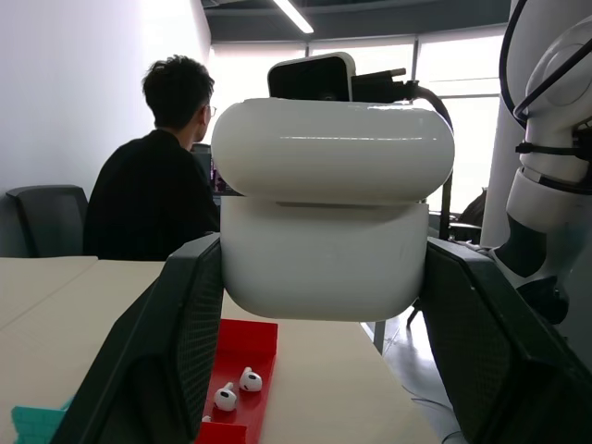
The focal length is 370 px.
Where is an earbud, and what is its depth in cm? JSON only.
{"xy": [252, 383], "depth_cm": 30.0}
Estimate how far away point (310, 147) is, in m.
0.074
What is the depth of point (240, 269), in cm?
8.8
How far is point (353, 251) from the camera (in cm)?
8.5
